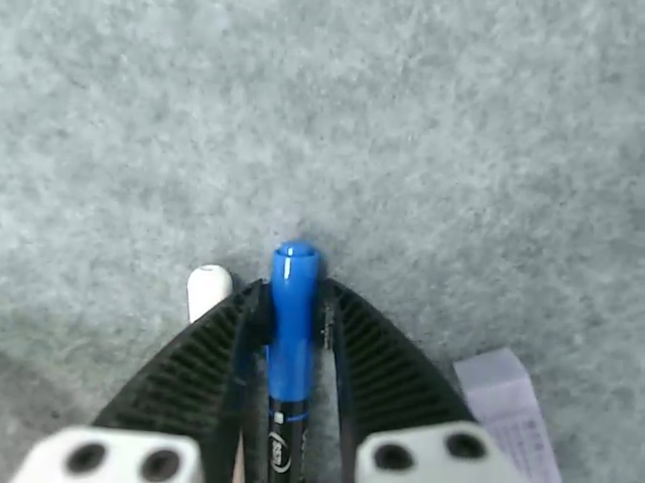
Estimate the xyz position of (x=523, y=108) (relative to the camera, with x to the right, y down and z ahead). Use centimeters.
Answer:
(4.4, -3.1, 10.5)

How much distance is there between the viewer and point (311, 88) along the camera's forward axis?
10.8 centimetres

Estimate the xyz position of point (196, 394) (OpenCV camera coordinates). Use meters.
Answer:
(-0.026, 0.030, 0.090)

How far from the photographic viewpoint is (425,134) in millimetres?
108

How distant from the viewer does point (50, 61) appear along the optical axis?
11.1cm

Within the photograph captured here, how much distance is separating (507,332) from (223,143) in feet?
0.283

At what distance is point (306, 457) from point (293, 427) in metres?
0.016

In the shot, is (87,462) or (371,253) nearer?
(87,462)

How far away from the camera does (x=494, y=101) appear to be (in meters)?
0.105

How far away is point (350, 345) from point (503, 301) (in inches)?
1.66

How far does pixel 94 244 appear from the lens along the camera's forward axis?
0.121m

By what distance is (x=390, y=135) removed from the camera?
4.28 inches

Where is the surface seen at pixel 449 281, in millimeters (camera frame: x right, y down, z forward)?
(30, 10, 115)

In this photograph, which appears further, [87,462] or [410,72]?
[410,72]

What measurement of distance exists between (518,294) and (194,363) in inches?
3.12

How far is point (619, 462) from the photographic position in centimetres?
12.3

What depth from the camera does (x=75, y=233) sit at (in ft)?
0.395

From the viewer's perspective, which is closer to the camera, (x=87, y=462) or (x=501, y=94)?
(x=87, y=462)

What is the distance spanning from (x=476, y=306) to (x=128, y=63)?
105 millimetres

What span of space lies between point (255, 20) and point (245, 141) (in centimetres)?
2.7

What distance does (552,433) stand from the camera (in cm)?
12.2
